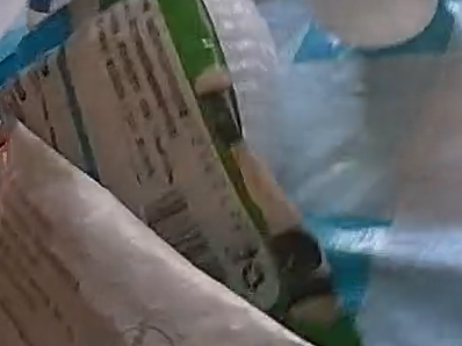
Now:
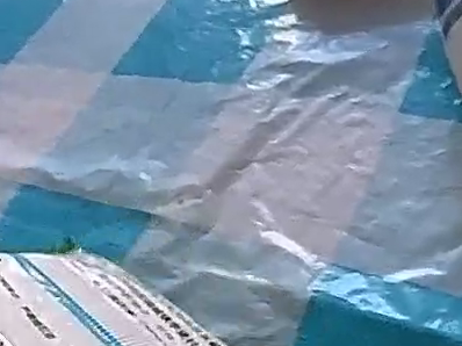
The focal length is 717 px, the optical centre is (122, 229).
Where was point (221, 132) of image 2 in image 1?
hidden
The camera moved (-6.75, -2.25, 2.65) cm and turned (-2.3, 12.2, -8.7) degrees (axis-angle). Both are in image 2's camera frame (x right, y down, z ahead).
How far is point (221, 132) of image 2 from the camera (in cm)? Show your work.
Same point in image 1: hidden, so can't triangulate
Estimated depth ≈ 22.7 cm
